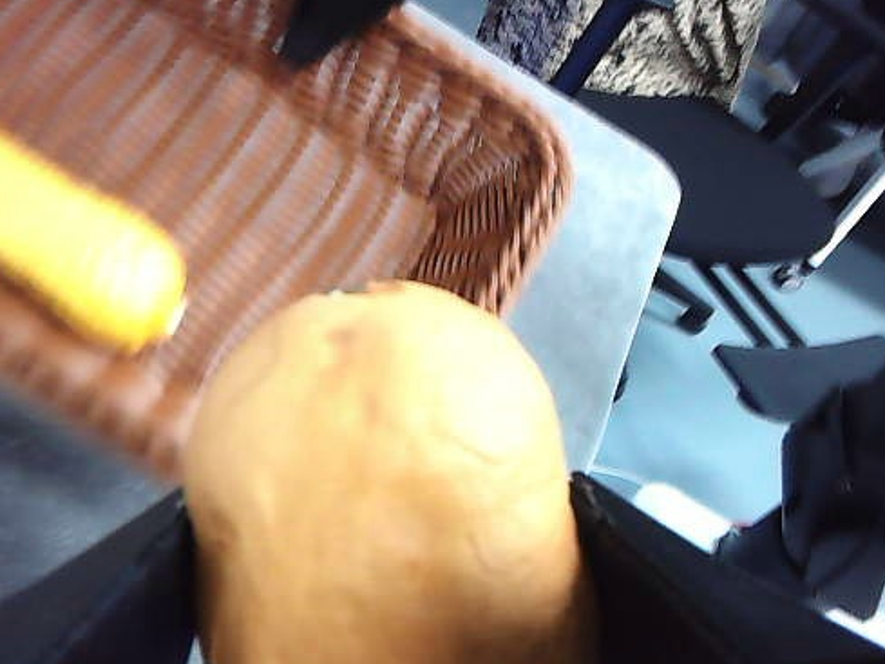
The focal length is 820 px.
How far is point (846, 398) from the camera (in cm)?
42.8
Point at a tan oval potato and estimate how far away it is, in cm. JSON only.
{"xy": [386, 534], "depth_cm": 9.4}
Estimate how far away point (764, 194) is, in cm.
142.2
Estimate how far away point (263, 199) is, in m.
0.397
